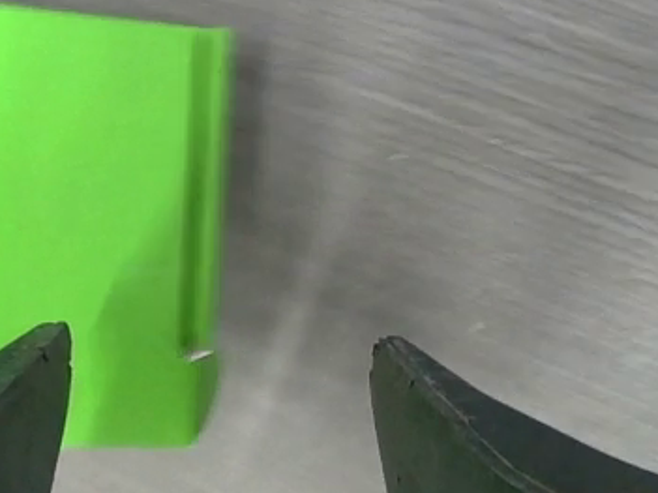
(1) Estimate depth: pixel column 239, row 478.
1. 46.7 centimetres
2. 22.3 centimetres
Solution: 2
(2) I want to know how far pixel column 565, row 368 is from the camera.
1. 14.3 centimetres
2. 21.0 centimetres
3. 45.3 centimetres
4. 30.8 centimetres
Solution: 2
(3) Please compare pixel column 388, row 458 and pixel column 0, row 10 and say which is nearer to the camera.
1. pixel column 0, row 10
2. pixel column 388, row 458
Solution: 2
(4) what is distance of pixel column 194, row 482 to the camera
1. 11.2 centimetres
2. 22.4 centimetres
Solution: 2
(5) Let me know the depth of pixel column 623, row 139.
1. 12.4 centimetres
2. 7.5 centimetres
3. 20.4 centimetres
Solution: 3
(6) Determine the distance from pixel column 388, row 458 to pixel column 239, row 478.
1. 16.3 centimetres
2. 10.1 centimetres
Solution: 2
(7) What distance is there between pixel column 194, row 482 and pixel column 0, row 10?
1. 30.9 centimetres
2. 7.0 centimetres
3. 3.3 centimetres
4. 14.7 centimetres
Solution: 4
